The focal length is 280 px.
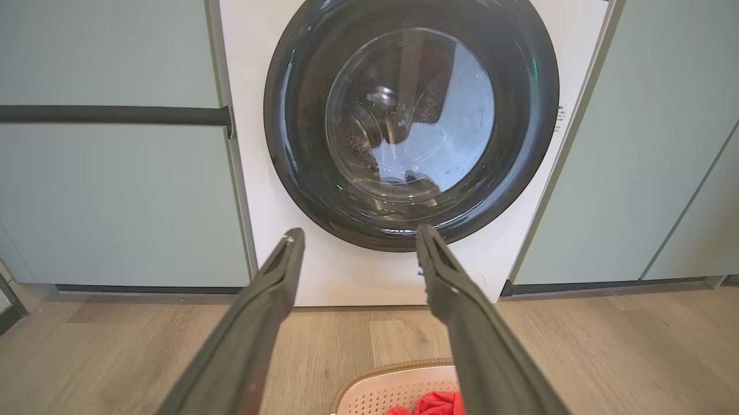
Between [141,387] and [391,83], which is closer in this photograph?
[391,83]

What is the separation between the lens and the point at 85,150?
0.48 meters

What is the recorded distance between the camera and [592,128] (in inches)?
21.43

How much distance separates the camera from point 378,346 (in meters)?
0.64

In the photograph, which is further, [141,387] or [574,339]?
[574,339]

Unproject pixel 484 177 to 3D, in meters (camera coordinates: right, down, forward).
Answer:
(0.217, -0.041, 0.530)

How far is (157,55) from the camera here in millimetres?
415

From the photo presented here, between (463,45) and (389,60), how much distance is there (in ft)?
0.39

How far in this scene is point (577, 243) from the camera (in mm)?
689

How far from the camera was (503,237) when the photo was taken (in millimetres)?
630

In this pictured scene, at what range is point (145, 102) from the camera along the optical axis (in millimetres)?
446

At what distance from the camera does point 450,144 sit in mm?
527

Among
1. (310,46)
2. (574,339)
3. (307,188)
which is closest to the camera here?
(310,46)

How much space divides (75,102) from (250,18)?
32.4 centimetres

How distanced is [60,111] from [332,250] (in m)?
0.53

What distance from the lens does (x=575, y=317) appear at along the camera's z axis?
76.2 cm

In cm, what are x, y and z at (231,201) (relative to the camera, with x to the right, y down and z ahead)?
(-26.5, 0.4, 54.8)

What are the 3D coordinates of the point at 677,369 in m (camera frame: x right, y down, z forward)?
(0.741, 0.409, 0.624)

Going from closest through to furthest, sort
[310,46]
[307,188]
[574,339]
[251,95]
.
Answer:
[310,46]
[251,95]
[307,188]
[574,339]

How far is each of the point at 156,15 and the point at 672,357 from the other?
1278 mm

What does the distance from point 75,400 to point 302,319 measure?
451mm

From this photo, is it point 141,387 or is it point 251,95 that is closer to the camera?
point 251,95

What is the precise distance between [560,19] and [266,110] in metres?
0.49
